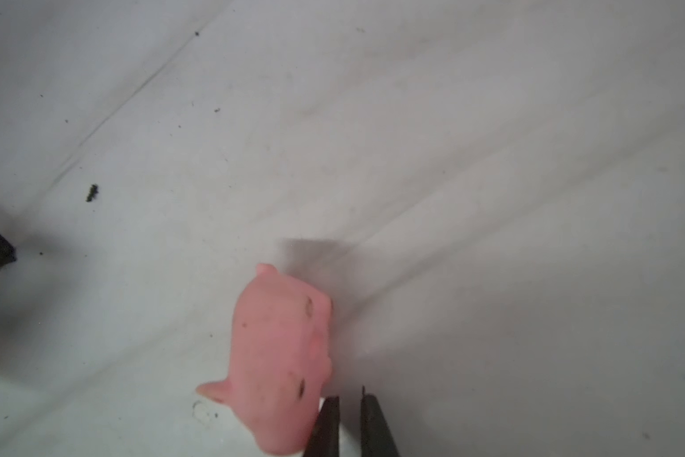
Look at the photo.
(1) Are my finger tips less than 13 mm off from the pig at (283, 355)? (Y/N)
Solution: N.
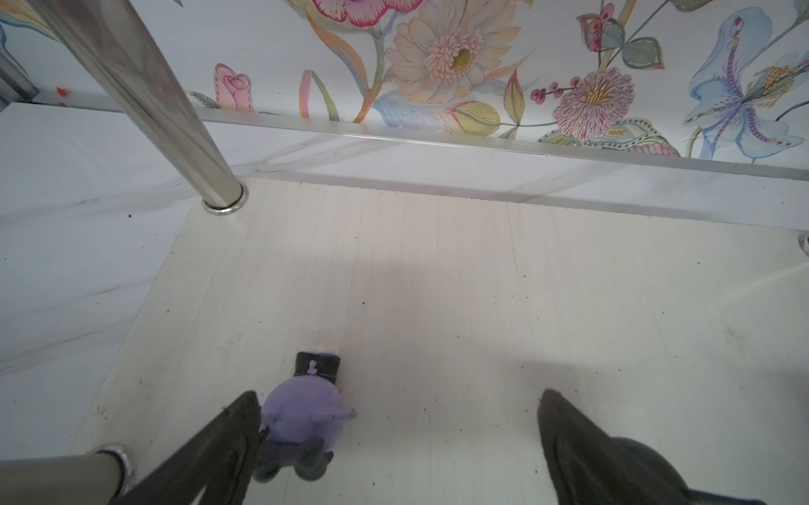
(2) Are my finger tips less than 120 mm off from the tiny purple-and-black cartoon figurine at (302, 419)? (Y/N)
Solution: Y.
